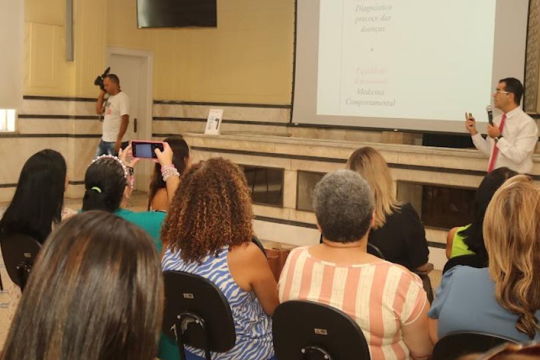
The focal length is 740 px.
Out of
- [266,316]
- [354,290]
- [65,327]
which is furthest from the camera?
[266,316]

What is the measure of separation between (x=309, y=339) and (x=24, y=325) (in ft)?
4.00

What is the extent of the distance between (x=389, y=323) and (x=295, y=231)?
17.0 feet

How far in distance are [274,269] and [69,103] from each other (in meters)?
7.55

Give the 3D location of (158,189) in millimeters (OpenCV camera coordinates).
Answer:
(-589, 50, 3920)

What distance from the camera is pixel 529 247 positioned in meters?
2.15

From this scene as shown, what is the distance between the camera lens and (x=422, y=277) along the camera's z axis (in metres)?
3.71

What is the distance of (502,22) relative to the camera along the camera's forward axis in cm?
658

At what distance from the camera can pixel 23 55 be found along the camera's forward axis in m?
9.61

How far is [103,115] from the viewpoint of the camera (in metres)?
9.80

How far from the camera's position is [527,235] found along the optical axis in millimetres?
2158

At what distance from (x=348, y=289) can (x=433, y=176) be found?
4.35 meters

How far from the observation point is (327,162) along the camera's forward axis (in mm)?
7083

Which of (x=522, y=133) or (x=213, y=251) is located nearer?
(x=213, y=251)

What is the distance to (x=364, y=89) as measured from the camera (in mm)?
7600

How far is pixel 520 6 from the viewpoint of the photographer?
21.1 feet

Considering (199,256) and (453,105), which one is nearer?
(199,256)

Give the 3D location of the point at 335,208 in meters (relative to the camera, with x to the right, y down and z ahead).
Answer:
(0.21, 0.09, 2.36)

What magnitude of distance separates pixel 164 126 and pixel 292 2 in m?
2.85

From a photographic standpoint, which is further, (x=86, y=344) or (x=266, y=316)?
(x=266, y=316)

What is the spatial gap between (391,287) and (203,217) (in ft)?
2.47

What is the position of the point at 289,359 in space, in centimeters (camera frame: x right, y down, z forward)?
(6, 57, 232)

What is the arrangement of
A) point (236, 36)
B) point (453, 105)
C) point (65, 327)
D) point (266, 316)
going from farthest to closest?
point (236, 36) → point (453, 105) → point (266, 316) → point (65, 327)
